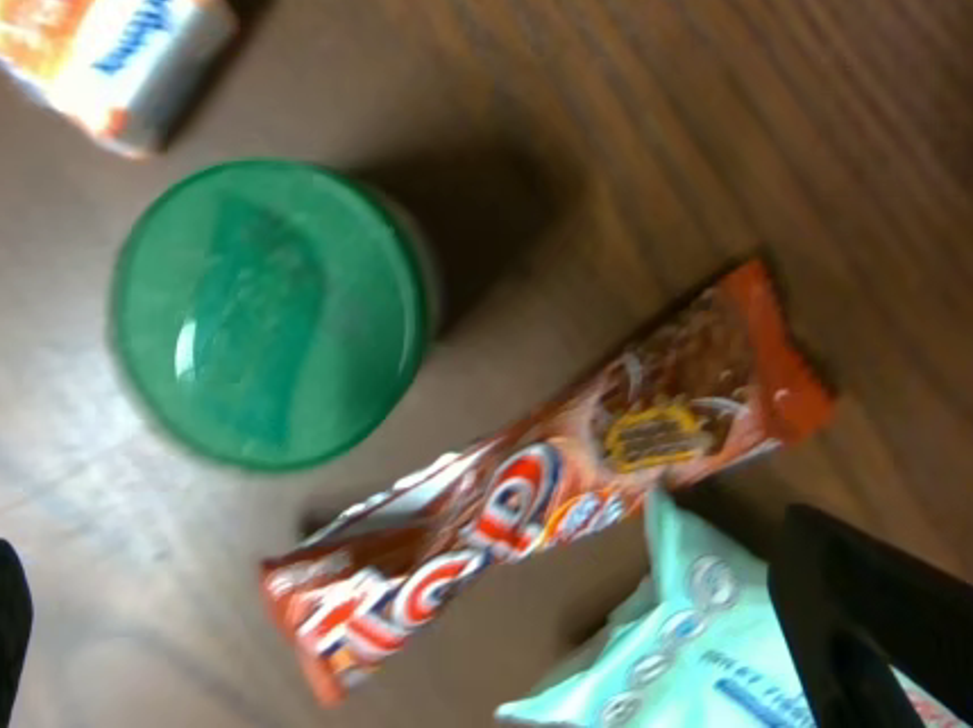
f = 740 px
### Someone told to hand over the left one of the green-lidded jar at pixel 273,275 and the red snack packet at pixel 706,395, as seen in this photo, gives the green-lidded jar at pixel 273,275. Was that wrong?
No.

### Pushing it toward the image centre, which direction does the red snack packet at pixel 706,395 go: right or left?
Left.

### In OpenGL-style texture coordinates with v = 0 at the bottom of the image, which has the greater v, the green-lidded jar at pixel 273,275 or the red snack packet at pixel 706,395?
The green-lidded jar.

